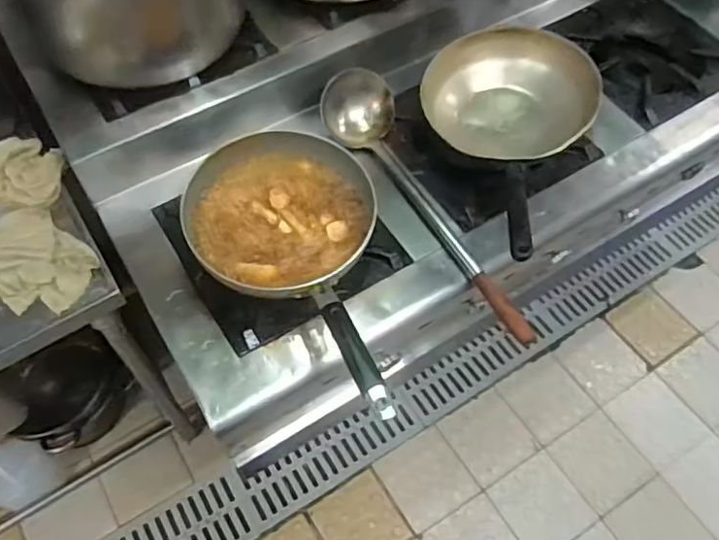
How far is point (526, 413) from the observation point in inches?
74.31

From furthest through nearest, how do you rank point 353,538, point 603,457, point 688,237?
point 688,237 > point 603,457 > point 353,538

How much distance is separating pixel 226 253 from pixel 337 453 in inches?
40.66

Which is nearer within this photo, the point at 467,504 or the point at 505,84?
the point at 505,84

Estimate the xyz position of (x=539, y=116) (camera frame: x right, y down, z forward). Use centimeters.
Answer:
(32.1, -27.5, 108.2)

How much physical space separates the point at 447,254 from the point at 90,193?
60.7 centimetres

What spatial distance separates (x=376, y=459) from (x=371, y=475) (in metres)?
0.05

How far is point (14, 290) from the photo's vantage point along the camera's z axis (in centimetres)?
86.2

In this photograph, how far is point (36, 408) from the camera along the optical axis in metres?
1.57

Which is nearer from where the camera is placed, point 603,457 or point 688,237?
point 603,457

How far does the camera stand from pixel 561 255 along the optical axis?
3.713 feet

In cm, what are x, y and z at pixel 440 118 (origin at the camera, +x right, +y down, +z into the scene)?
(14.9, -28.4, 112.3)

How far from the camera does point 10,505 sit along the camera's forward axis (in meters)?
1.47

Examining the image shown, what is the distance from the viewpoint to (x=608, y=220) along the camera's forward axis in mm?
1205

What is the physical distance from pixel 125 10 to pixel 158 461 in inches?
49.31

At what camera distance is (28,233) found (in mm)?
909

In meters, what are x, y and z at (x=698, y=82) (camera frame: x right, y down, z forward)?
(0.694, -0.386, 1.265)

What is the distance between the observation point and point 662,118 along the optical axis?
1.22 meters

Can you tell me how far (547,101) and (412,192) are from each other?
29.6cm

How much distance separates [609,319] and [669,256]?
0.35 metres

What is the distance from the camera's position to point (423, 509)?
5.580ft

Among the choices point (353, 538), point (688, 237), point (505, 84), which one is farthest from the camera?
point (688, 237)

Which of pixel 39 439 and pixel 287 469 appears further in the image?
pixel 287 469
